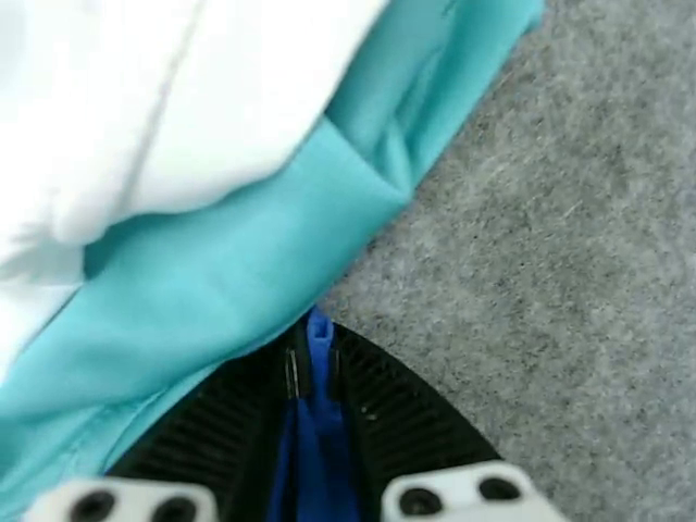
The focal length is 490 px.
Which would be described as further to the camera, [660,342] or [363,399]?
[660,342]

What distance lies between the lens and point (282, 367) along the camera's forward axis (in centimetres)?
11.2

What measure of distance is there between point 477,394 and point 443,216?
52mm

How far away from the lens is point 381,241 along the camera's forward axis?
0.126 m

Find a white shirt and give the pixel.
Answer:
(131, 98)

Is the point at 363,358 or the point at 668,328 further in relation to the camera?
the point at 668,328

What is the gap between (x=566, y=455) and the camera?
147mm

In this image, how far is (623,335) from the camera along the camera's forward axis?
14.1cm

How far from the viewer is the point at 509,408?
0.464ft

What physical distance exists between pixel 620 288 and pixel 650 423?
4.6 cm

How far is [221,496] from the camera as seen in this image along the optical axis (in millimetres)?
77

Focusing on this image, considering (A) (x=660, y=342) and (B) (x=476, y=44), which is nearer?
(B) (x=476, y=44)

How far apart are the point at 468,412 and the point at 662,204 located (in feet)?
0.254

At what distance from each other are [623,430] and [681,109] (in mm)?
92

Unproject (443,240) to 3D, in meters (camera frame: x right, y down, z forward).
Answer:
(0.028, -0.004, 0.128)

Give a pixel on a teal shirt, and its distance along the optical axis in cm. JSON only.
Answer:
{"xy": [216, 272], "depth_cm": 9.3}

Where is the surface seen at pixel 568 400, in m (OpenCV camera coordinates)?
(0.067, 0.042, 0.143)

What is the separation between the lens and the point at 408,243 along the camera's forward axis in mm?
127

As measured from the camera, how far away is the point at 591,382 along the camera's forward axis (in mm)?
143
